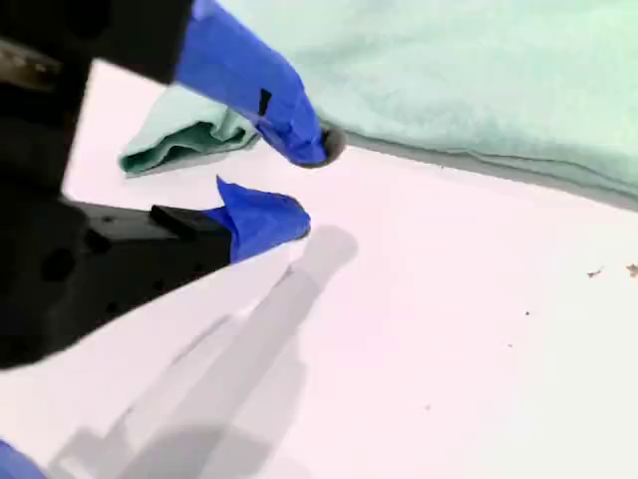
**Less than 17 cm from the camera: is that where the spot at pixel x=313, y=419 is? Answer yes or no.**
Yes

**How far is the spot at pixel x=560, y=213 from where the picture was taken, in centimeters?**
Around 11.5 cm

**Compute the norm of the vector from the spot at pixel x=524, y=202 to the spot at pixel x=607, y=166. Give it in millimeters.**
Around 23 mm

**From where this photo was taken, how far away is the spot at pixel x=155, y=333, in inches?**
Around 5.8 in

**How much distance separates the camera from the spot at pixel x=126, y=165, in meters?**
Around 0.218 m

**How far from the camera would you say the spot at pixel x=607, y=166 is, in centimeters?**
Around 11.1 cm

